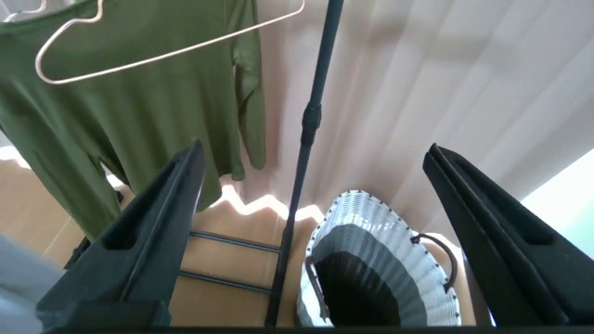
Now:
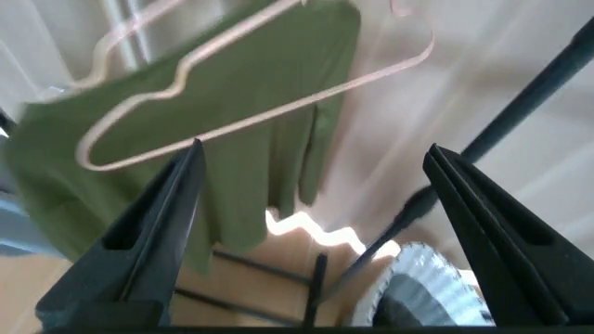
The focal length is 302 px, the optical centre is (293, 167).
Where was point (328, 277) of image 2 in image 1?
[292, 245]
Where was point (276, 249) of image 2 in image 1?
[244, 224]
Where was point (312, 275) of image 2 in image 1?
[280, 246]
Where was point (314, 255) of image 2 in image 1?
[280, 229]
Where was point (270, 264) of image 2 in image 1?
[240, 239]
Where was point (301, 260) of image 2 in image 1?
[269, 232]
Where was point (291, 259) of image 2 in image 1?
[260, 234]
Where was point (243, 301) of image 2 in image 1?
[215, 273]
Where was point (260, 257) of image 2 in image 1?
[230, 233]
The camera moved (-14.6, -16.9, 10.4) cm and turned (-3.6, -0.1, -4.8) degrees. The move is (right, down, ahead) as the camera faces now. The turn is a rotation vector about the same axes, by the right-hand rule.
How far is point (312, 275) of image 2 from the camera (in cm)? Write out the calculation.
Match in image 1: (280, 246)
Lens distortion: small
With the camera's turn undone = (280, 246) rotated by (3.6, 0.1, 4.8) degrees = (275, 225)
Shift in y = 225 - 275 = -50 px
Pixels from centre = 225 - 167 = 58 px
Depth = (focal length × move down - pixels from centre × move ahead) / shift = (302 × (-16.9) - 58 × 10.4) / (-50) = (-5103.8 - 603.2) / (-50) = -5707 / (-50) = 114.1 cm
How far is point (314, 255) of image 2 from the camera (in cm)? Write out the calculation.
Match in image 1: (280, 229)
Lens distortion: small
With the camera's turn undone = (280, 229) rotated by (3.6, 0.1, 4.8) degrees = (276, 208)
Shift in y = 208 - 255 = -47 px
Pixels from centre = 208 - 167 = 41 px
Depth = (focal length × move down - pixels from centre × move ahead) / shift = (302 × (-16.9) - 41 × 10.4) / (-47) = (-5103.8 - 426.4) / (-47) = -5530.2 / (-47) = 117.7 cm
